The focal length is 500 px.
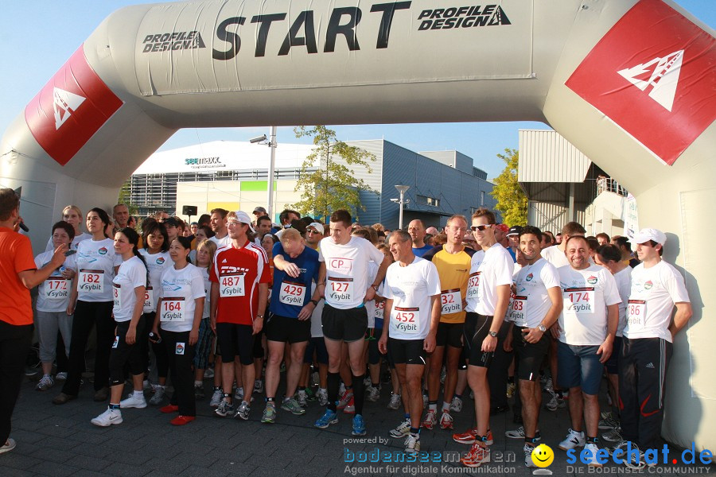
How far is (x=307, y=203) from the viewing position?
77.6 feet

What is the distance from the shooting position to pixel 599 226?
1786cm

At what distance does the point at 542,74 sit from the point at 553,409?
329 cm

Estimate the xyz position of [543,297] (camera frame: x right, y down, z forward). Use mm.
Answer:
(1505, 480, 4031)

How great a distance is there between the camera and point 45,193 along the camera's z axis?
603cm

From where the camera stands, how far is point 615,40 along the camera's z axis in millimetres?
4168

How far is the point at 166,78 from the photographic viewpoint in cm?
561

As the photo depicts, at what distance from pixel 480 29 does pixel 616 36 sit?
114 centimetres

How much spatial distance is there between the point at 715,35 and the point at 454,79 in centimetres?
214

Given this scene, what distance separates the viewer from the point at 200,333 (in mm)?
4973

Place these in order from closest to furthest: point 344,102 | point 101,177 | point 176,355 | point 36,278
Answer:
point 36,278, point 176,355, point 344,102, point 101,177

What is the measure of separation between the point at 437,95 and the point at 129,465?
4.10 meters

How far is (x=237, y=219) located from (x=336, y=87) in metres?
1.74

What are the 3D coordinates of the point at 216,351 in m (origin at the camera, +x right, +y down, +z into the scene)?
(-1.45, 1.16, 5.09)

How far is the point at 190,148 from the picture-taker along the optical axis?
43969 millimetres

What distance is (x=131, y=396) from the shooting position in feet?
15.6

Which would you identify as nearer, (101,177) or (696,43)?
(696,43)

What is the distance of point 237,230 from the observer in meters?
4.59

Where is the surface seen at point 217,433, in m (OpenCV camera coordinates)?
(-1.17, 1.63, 4.15)

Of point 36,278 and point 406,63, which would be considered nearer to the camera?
point 36,278

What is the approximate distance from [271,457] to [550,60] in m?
4.06

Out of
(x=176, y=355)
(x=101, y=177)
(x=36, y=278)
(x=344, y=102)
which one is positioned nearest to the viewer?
(x=36, y=278)

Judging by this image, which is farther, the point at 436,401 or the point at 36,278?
the point at 436,401
